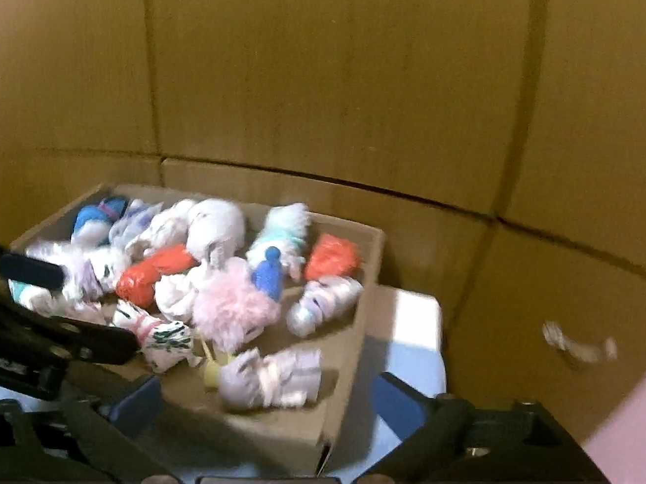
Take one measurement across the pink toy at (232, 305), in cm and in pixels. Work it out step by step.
Physical size ≈ 4.8 cm
Edge pixels: (198, 331), (255, 288)
Apparent size = sqrt((255 - 198)^2 + (331 - 288)^2) = 71 px
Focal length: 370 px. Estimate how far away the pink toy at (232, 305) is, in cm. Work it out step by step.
Depth = focal length * physical size / apparent size = 370 * 4.8 / 71 = 25.0 cm
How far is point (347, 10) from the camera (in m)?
0.217
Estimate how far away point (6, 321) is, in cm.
10.5
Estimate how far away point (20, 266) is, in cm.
20.1
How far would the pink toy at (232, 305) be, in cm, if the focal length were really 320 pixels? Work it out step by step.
Depth = focal length * physical size / apparent size = 320 * 4.8 / 71 = 21.6 cm
